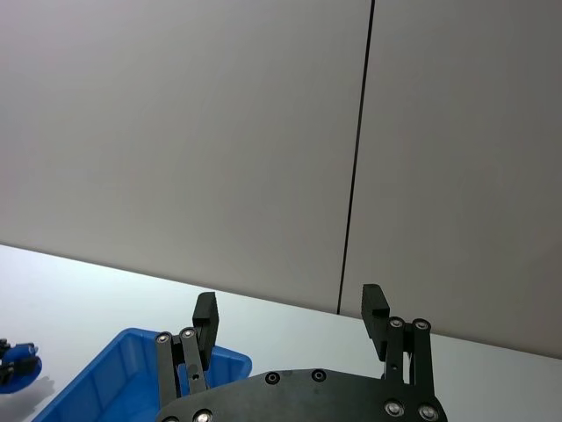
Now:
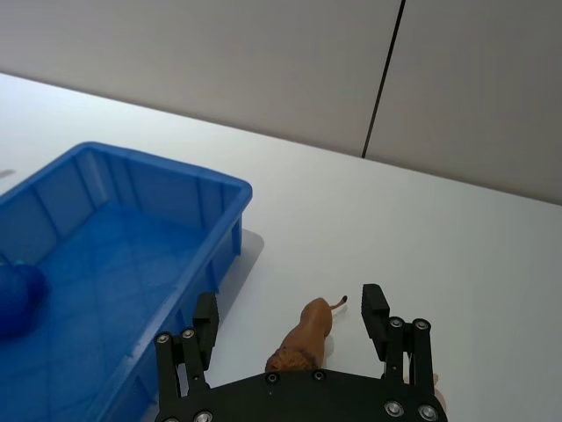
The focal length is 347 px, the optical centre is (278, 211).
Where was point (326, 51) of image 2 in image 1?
[300, 240]
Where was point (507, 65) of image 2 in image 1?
[427, 249]
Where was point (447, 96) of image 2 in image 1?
[391, 269]
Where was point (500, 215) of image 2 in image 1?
[448, 360]
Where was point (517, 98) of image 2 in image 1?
[440, 270]
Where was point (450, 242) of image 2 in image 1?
hidden
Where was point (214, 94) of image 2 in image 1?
[218, 268]
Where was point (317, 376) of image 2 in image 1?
on the gripper
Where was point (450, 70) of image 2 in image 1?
[389, 252]
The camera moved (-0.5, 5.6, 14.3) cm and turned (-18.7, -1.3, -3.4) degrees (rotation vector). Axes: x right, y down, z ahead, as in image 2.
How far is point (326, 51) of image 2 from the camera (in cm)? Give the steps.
Same point in image 1: (300, 240)
Lens distortion: small
Corrected for the turn = (300, 240) rotated by (18.7, 1.3, 3.4) degrees = (310, 127)
Parallax in y = 127 − 51 = 76 px
Pixels from centre = 127 − 211 = -84 px
Depth = (focal length × move down − pixels from centre × move ahead) ÷ parallax = (347 × 5.6 − (-84) × 14.3) ÷ 76 = (1943.2 − (-1201.2)) ÷ 76 = 3144.4 ÷ 76 = 41.4 cm
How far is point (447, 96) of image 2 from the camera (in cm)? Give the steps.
Same point in image 1: (391, 269)
Lens distortion: small
Corrected for the turn = (391, 269) rotated by (18.7, 1.3, 3.4) degrees = (399, 162)
Parallax in y = 162 − 96 = 66 px
Pixels from centre = 162 − 211 = -49 px
Depth = (focal length × move down − pixels from centre × move ahead) ÷ parallax = (347 × 5.6 − (-49) × 14.3) ÷ 66 = (1943.2 − (-700.7)) ÷ 66 = 2643.9 ÷ 66 = 40.1 cm
